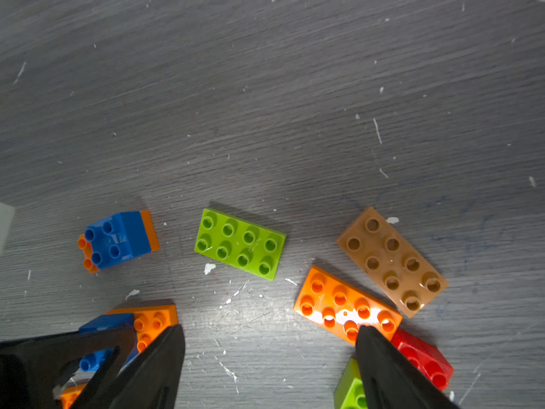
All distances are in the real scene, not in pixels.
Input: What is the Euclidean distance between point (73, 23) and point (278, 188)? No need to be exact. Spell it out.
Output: Two hundred nineteen millimetres.
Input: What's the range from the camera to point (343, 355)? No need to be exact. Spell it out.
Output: One hundred sixty millimetres.
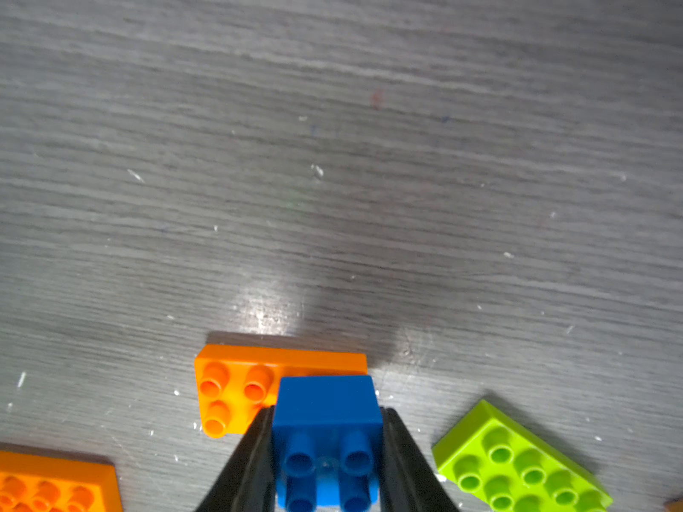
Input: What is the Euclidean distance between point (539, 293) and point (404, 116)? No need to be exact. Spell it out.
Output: Seventy-one millimetres.
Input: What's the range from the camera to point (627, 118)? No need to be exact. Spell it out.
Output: Eighty-three millimetres.
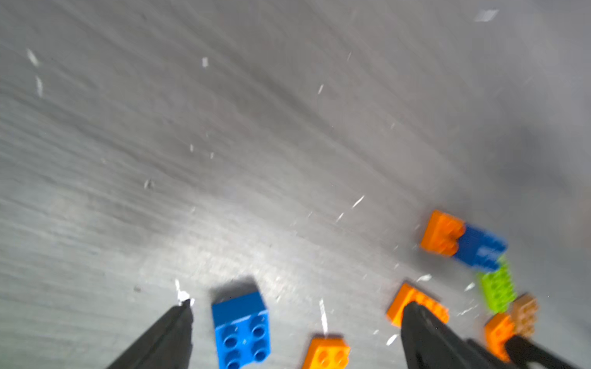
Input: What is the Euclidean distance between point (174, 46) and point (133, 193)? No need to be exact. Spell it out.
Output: Seventy millimetres.
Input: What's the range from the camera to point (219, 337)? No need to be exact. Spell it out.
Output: One hundred forty-seven millimetres.
